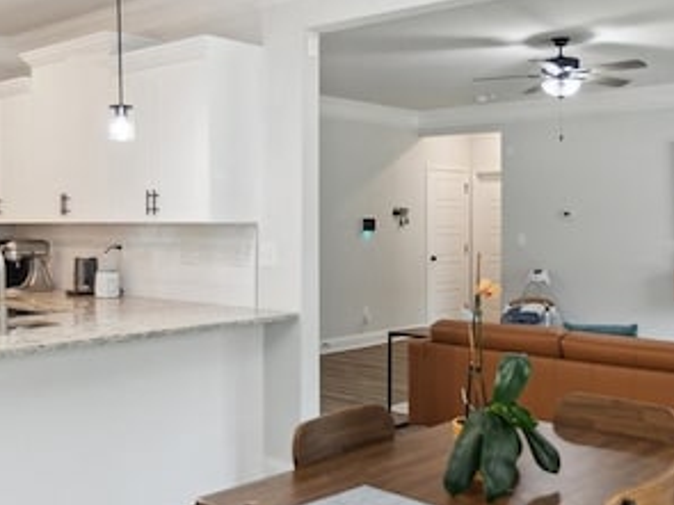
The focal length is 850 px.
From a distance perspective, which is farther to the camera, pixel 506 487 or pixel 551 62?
pixel 551 62

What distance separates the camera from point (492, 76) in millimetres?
7530

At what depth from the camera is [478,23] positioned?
18.3 ft

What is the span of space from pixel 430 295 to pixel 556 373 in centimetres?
615

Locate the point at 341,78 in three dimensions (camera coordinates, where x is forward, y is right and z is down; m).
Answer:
(7.80, 0.05, -1.56)

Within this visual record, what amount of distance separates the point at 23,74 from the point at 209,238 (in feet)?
8.21

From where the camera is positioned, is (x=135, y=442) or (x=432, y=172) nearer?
(x=135, y=442)

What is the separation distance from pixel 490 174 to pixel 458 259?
4.28 feet

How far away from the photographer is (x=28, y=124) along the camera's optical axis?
17.9 ft

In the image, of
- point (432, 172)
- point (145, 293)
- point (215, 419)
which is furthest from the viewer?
point (432, 172)

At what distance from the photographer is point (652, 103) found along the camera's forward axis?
8061 millimetres

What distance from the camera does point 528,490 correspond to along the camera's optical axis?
1.98 meters

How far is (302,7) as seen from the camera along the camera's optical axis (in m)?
4.32

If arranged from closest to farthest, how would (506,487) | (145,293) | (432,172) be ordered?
(506,487)
(145,293)
(432,172)

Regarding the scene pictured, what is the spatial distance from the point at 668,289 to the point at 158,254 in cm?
514

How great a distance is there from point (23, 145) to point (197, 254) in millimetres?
1506

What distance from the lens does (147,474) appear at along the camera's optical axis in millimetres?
4019

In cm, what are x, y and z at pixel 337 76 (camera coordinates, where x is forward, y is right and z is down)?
(769, 1, -156)

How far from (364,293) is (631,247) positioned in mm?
2919

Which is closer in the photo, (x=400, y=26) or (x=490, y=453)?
(x=490, y=453)

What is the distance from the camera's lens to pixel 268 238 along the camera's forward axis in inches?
176

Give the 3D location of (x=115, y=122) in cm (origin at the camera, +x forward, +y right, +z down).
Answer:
(405, -102, -60)

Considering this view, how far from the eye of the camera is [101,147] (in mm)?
4905
